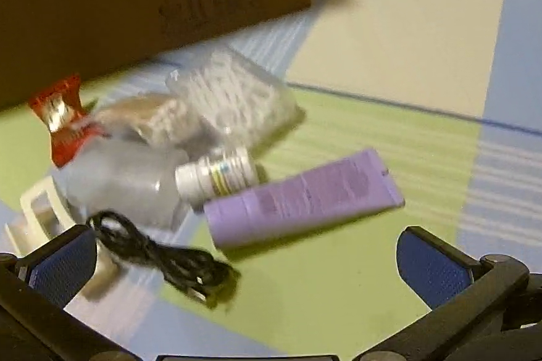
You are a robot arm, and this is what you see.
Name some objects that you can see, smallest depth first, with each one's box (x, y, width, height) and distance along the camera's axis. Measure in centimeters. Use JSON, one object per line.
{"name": "black coiled cable", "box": [86, 210, 150, 95], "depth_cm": 24.3}
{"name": "purple tube", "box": [204, 149, 200, 100], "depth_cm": 26.3}
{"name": "clear plastic bottle", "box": [58, 136, 131, 93], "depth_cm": 28.7}
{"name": "clear plastic bag", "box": [92, 93, 112, 55], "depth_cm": 29.6}
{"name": "clear plastic bag", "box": [166, 47, 134, 101], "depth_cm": 30.7}
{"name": "red snack wrapper", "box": [29, 75, 79, 92], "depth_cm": 34.0}

